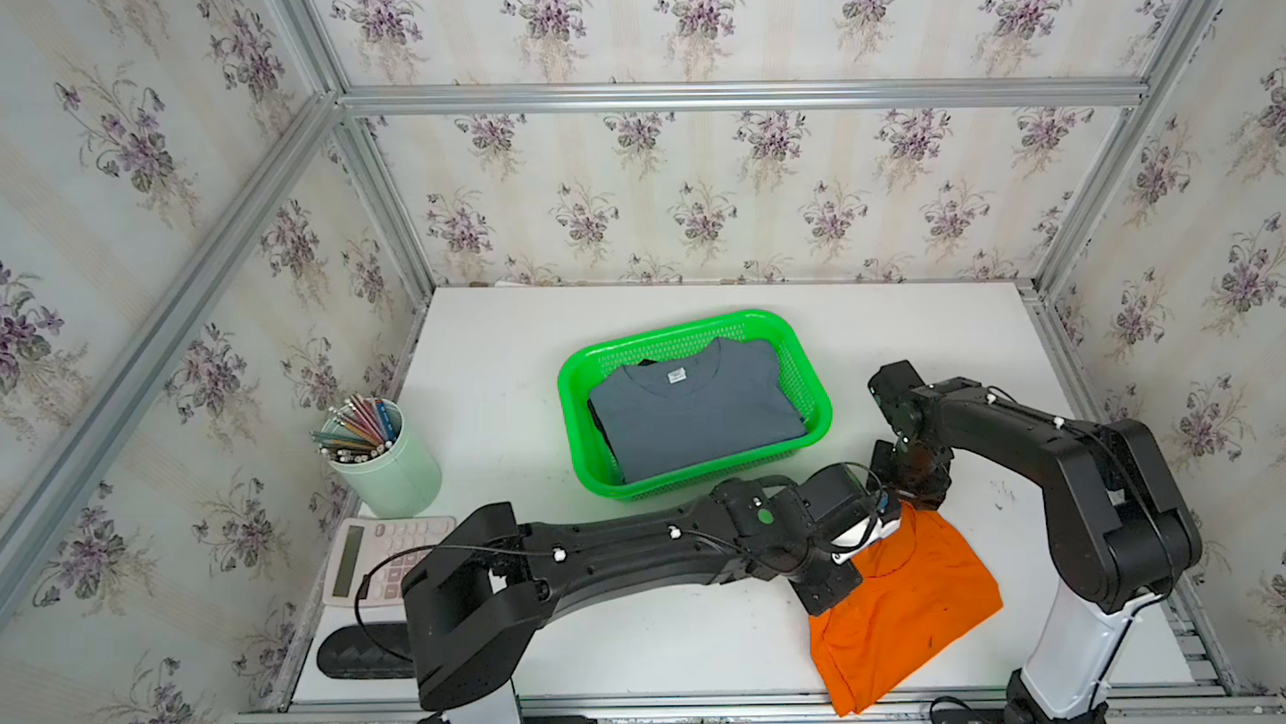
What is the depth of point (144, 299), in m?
0.666
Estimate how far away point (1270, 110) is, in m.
0.800
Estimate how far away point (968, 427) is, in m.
0.659
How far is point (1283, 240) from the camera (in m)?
0.787
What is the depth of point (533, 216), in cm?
116.4
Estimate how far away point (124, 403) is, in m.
0.594
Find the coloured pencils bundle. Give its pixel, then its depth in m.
(364, 428), 0.883 m
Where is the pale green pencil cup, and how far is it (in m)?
(369, 442), 0.892 m
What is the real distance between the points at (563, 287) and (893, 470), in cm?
71.8
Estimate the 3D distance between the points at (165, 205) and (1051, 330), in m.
1.310
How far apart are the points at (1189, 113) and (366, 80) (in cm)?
118.6
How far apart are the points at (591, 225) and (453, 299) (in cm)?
30.8
